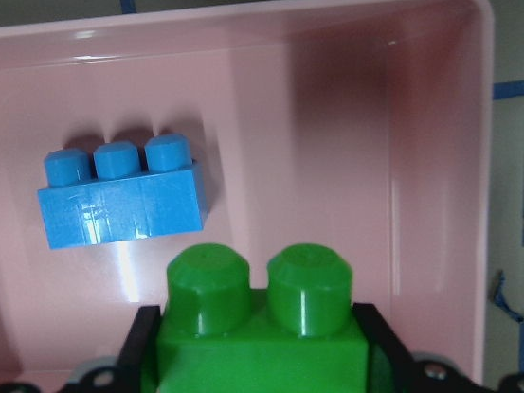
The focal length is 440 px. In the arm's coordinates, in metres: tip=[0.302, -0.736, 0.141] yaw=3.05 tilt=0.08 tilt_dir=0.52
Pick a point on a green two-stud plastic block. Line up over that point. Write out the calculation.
Green two-stud plastic block: pixel (287, 338)
Spot straight below the gripper: (255, 325)
Gap right in the picture ≈ 0.009 m
Gap up in the picture ≈ 0.013 m, ignoring height (the point only appears below the landing spot because of the viewpoint)
Picture right, in the arm's axes = (cos(yaw), sin(yaw)) = (cos(3.05), sin(3.05)) = (-0.996, 0.091)
Picture up, in the arm's axes = (-sin(yaw), cos(yaw)) = (-0.091, -0.996)
Move = gap right × picture right + gap up × picture up = 0.009 × (-0.996, 0.091) + 0.013 × (-0.091, -0.996) = (-0.010, -0.012) m
New position = tip + move = (0.302, -0.736) + (-0.010, -0.012) = (0.292, -0.748) m
Length of the move = √((-0.010)² + (-0.012)²) = 0.016 m
Lined up before the move (within 0.02 m)? 0.016 < 0.02, so yes
